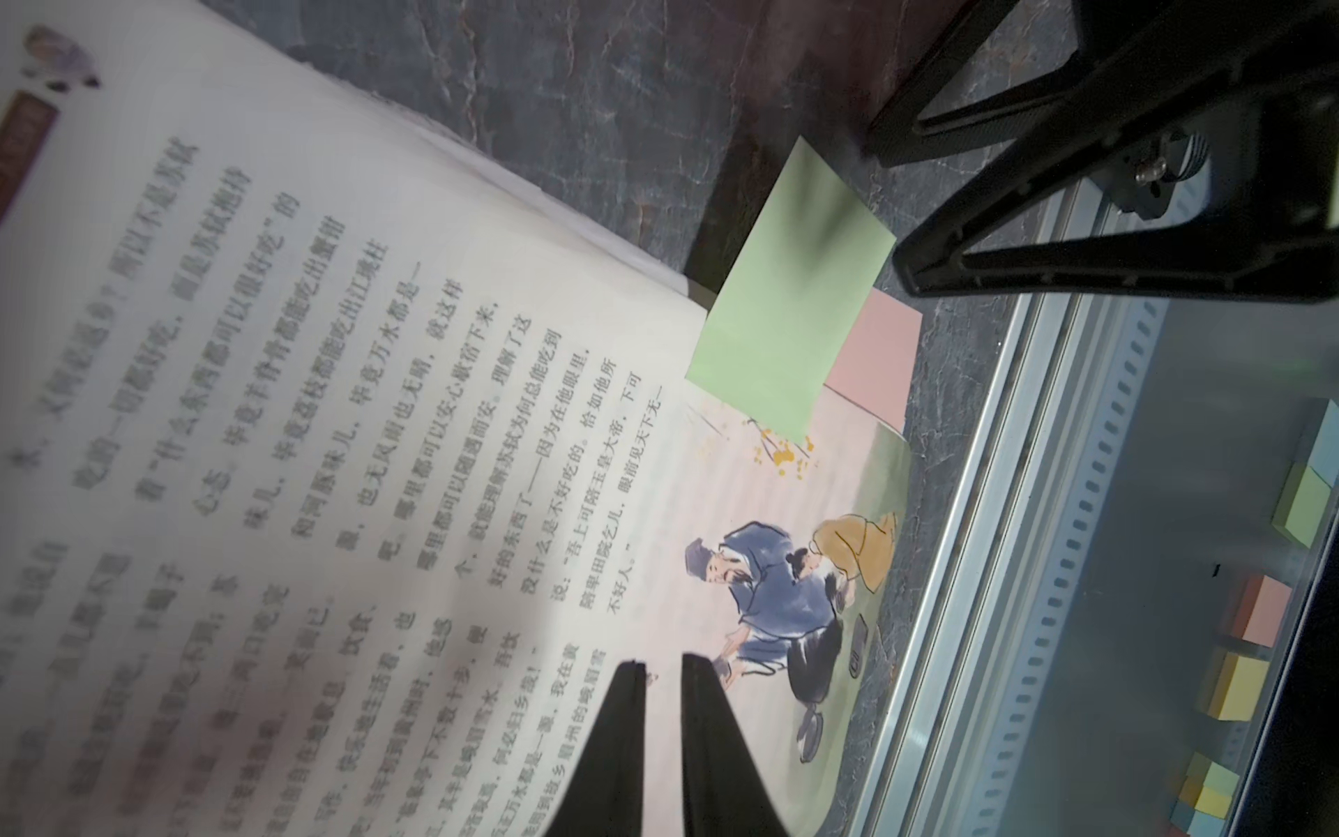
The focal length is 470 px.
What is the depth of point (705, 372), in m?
0.148
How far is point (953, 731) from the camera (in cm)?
25.0
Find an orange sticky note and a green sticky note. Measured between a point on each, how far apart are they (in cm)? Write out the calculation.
Orange sticky note: pixel (876, 358), depth ≈ 19.0 cm
Green sticky note: pixel (816, 251), depth ≈ 16.1 cm
Gap in the image plane ≈ 4.6 cm
Depth gap = 19.0 - 16.1 = 2.9 cm
Total distance = sqrt(gap in the image plane^2 + depth gap^2) = sqrt(4.6^2 + 2.9^2) = 5.4 cm
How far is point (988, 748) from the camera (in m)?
0.263
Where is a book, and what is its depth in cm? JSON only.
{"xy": [383, 489], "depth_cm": 11.0}
